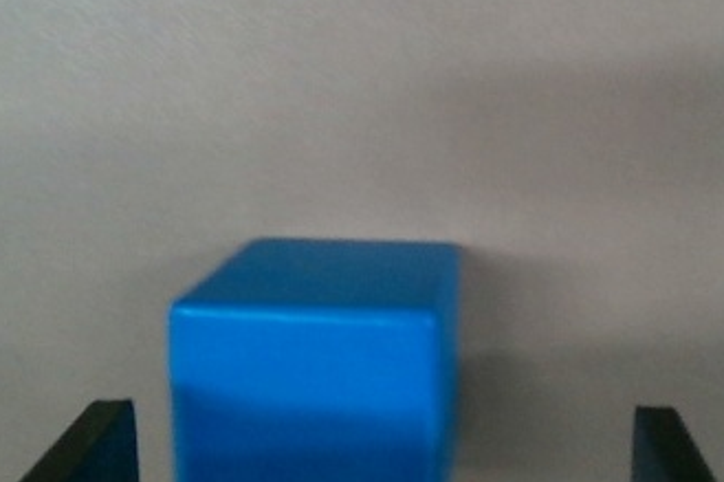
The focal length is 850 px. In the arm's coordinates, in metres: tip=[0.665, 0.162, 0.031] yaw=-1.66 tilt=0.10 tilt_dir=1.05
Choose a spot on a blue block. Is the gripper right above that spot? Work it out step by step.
Blue block: pixel (315, 346)
Spot straight below the gripper: (394, 427)
Gap right in the picture ≈ -0.012 m
Gap up in the picture ≈ 0.020 m
Picture right, in the arm's axes = (cos(yaw), sin(yaw)) = (cos(-1.66), sin(-1.66)) = (-0.089, -0.996)
Picture up, in the arm's axes = (-sin(yaw), cos(yaw)) = (0.996, -0.089)
Move = gap right × picture right + gap up × picture up = -0.012 × (-0.089, -0.996) + 0.020 × (0.996, -0.089) = (0.021, 0.010) m
Target = tip + move = (0.665, 0.162) + (0.021, 0.010) = (0.686, 0.172) m
Length of the move = √(0.021² + 0.010²) = 0.023 m
Lined up (within 0.02 m)? 0.023 ≥ 0.02, so no
